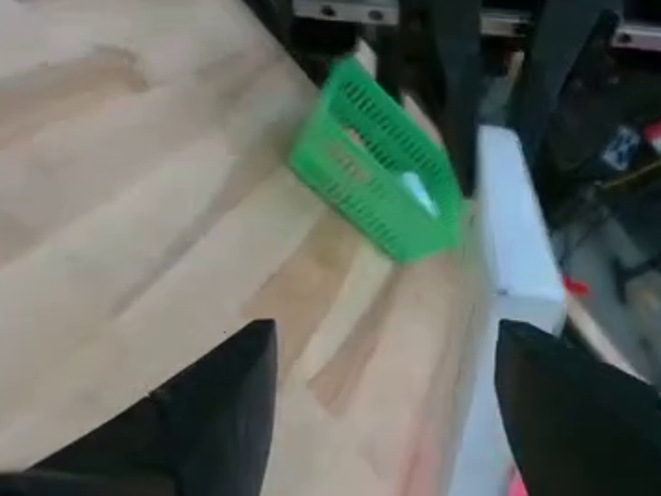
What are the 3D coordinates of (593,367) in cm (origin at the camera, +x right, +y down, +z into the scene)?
(3.7, 1.7, 8.3)

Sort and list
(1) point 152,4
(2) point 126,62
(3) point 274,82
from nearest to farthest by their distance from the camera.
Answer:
(2) point 126,62 → (1) point 152,4 → (3) point 274,82

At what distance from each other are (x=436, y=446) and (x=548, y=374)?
0.333 m

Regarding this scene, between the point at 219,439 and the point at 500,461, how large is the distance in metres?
0.099

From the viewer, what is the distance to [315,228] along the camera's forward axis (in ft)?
1.405

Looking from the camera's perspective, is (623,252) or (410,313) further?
(623,252)

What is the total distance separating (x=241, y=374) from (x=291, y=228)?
1.076ft

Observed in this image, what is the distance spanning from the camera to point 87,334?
260 millimetres

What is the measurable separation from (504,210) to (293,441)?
20.1 cm

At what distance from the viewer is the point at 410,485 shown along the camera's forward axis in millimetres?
357

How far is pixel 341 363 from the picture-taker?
1.215 ft

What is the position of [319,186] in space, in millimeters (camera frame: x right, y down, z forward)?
(-8, -46, 450)

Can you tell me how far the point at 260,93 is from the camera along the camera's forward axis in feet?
1.548

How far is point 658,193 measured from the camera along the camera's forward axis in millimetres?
4158

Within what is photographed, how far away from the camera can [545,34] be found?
21.7 cm

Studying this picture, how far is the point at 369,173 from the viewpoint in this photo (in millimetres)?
437

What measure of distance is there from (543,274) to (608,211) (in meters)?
4.657

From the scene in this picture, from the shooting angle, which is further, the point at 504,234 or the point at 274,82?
the point at 274,82

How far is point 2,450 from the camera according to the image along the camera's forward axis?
0.213 m

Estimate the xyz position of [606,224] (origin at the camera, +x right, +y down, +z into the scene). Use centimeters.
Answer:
(201.6, -17.0, 433.6)

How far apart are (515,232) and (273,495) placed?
19.8 centimetres

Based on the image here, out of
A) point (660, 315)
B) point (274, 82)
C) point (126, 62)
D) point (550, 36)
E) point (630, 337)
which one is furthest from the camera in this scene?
point (660, 315)

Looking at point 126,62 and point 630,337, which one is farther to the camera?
point 630,337
